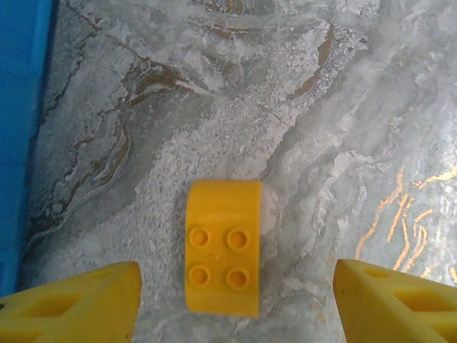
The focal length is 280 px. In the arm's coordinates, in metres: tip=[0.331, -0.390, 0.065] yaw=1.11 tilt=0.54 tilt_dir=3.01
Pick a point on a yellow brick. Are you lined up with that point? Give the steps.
Yellow brick: pixel (223, 246)
Going straight down, the gripper lands at: (246, 260)
Gap right in the image ~ -0.010 m
Gap up in the image ~ 0.005 m
Image right, in the arm's axes = (cos(yaw), sin(yaw)) = (cos(1.11), sin(1.11)) = (0.445, 0.896)
Image up, in the arm's axes = (-sin(yaw), cos(yaw)) = (-0.896, 0.445)
Move = gap right * image right + gap up * image up = -0.010 * (0.445, 0.896) + 0.005 * (-0.896, 0.445) = (-0.009, -0.007) m
Goal = tip + move = (0.331, -0.390) + (-0.009, -0.007) = (0.322, -0.397) m
Distance to move = sqrt((-0.009)**2 + (-0.007)**2) = 0.011 m
Lined up (within 0.02 m)? 0.011 < 0.02, so yes
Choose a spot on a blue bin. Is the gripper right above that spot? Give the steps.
Blue bin: pixel (21, 107)
Going straight down, the gripper lands at: (246, 260)
Gap right in the image ~ -0.098 m
Gap up in the image ~ 0.065 m
Image right, in the arm's axes = (cos(yaw), sin(yaw)) = (cos(1.11), sin(1.11)) = (0.445, 0.896)
Image up, in the arm's axes = (-sin(yaw), cos(yaw)) = (-0.896, 0.445)
Move = gap right * image right + gap up * image up = -0.098 * (0.445, 0.896) + 0.065 * (-0.896, 0.445) = (-0.102, -0.059) m
Goal = tip + move = (0.331, -0.390) + (-0.102, -0.059) = (0.229, -0.449) m
Distance to move = sqrt((-0.102)**2 + (-0.059)**2) = 0.118 m
Lined up (within 0.02 m)? 0.118 >= 0.02, so no
